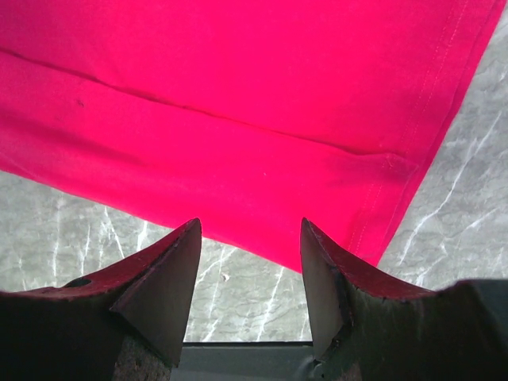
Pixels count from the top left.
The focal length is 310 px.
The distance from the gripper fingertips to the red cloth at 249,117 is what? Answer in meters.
0.106 m in a straight line.
